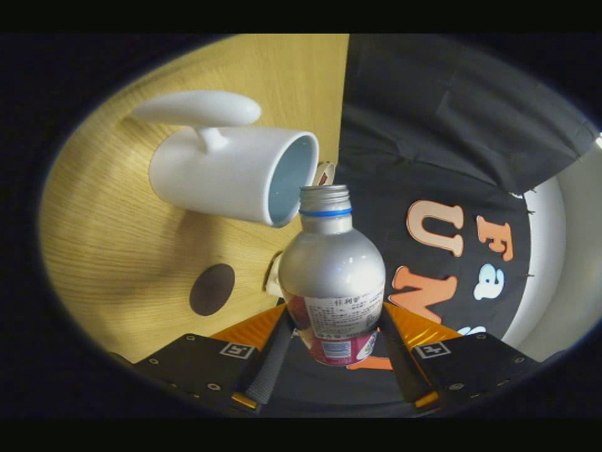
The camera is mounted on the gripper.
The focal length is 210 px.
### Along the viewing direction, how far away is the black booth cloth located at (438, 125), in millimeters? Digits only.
578

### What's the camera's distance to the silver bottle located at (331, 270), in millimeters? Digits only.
94

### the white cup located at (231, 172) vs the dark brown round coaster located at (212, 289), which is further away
dark brown round coaster

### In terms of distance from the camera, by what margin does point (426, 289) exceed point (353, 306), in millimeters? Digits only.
575

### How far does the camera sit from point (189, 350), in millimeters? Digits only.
66

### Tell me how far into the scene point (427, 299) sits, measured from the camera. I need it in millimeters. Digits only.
656

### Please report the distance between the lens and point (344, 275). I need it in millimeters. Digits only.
93

